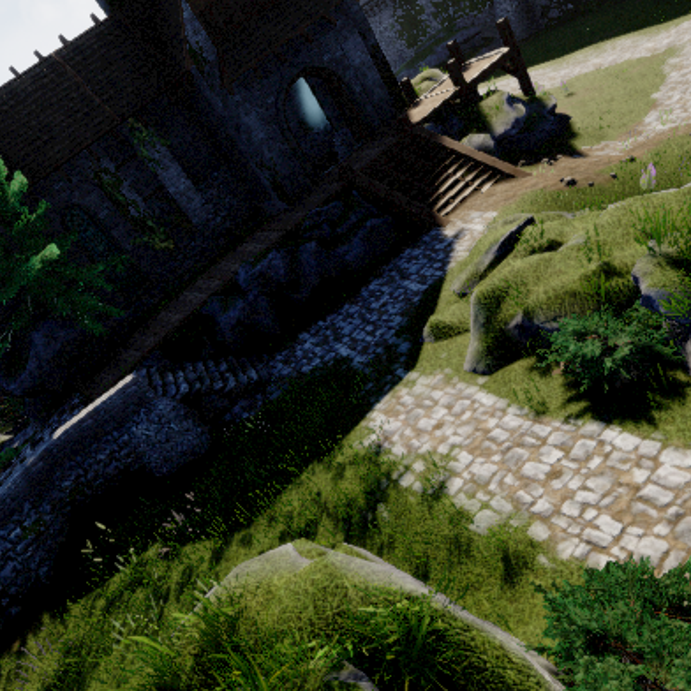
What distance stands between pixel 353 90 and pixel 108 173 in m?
10.0

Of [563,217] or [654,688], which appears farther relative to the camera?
[563,217]

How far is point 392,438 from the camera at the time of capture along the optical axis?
11.1 meters

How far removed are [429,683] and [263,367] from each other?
41.6 ft

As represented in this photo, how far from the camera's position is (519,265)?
38.6ft

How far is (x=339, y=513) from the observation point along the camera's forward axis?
1045 cm

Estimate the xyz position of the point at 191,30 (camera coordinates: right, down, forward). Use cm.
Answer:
(-527, -1068, 1954)

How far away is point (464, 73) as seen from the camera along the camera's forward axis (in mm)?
24425

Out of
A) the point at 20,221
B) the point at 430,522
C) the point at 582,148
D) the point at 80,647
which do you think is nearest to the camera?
the point at 430,522

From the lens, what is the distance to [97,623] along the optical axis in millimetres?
11681

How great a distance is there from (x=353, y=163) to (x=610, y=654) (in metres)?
19.9

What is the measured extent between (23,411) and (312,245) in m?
16.6

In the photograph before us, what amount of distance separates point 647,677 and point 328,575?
299 cm

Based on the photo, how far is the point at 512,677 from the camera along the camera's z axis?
16.1ft

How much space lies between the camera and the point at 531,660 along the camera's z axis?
5.13 m

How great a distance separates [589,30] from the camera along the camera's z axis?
34.5m

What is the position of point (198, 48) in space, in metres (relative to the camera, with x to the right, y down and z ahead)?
(-5.09, -10.20, 19.75)

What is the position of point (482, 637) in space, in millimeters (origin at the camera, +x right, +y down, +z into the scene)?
(1278, 2743, 5217)

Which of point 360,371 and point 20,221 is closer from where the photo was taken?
point 360,371

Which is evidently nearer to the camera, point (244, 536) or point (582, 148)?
point (244, 536)

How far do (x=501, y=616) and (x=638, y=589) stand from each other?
1557 millimetres

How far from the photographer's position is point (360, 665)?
517cm

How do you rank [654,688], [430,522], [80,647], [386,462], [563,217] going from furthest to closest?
[563,217]
[80,647]
[386,462]
[430,522]
[654,688]
